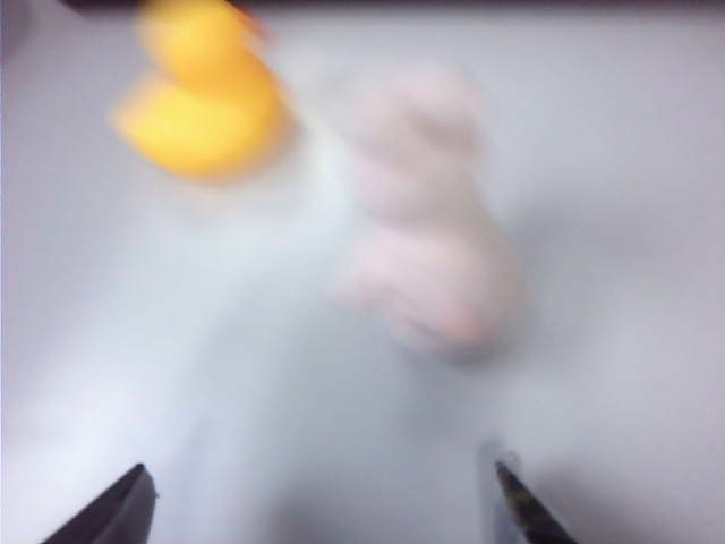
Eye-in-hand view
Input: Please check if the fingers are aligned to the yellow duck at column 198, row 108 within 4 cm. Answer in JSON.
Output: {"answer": false}
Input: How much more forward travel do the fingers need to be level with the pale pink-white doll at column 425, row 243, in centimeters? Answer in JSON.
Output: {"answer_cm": 2.8}
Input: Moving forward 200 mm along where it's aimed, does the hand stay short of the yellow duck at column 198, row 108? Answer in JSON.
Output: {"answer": false}
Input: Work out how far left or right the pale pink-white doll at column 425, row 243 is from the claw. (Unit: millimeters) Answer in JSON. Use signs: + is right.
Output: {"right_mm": 20}
